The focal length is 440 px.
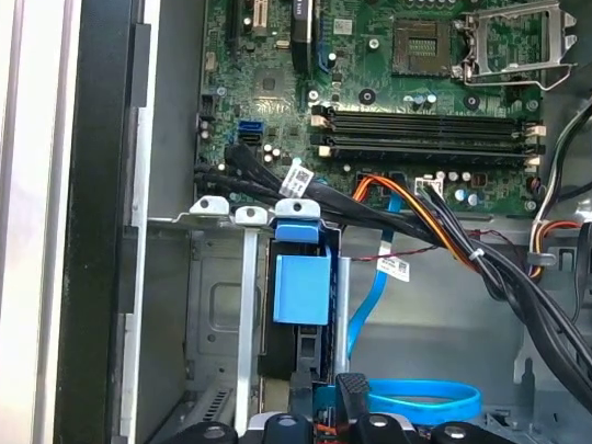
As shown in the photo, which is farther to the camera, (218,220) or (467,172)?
(467,172)

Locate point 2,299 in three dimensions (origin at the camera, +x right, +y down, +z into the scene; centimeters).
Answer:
(-22.4, 6.0, 32.9)

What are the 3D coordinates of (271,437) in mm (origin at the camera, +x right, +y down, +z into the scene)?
(-6, 51, 101)

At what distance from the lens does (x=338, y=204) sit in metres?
0.244

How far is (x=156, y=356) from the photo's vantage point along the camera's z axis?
0.785 ft

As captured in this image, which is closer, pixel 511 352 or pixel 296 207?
pixel 296 207

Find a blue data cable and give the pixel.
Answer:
[424,401]

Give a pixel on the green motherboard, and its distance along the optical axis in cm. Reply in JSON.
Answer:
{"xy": [409, 78], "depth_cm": 31.3}

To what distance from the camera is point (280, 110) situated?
31.3cm

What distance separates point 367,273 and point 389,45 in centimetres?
16.7

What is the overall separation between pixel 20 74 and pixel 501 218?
38.5 centimetres

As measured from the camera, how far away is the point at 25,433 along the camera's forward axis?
1.058 ft

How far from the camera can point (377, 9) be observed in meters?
0.316

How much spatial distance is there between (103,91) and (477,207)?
9.93 inches

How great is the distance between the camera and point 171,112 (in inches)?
9.26

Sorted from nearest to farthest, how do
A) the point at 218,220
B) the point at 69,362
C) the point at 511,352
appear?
the point at 69,362, the point at 218,220, the point at 511,352

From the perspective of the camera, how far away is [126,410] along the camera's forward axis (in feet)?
0.513

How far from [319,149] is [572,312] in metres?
0.178

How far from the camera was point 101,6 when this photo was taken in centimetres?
15.7
